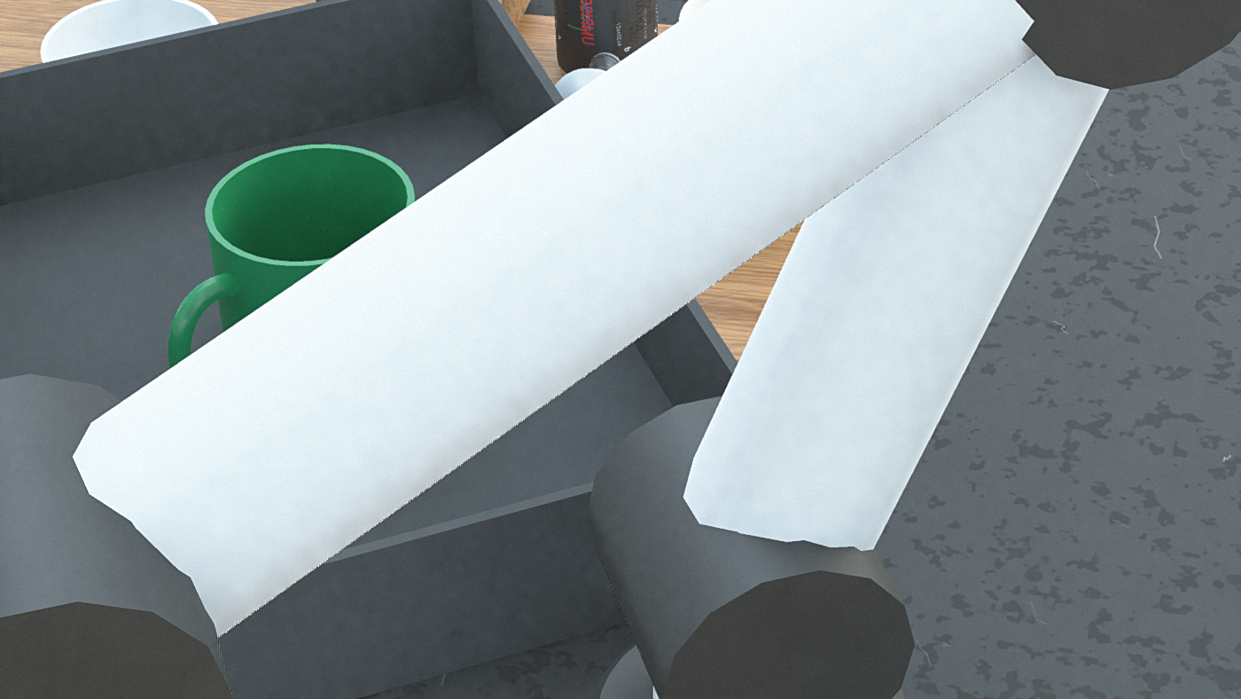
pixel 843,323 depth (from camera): 100cm
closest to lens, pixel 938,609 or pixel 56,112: pixel 938,609
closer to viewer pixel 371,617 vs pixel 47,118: pixel 371,617
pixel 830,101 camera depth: 89cm
